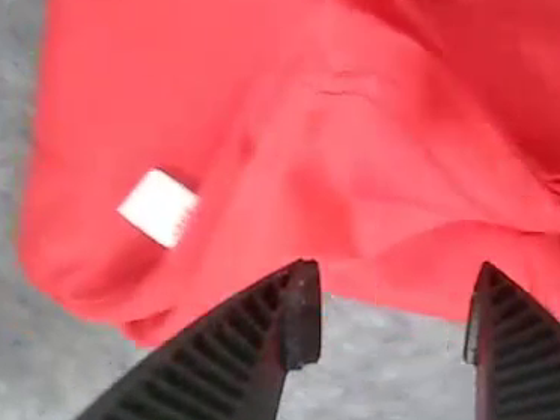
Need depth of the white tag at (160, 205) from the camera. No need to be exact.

7 inches.

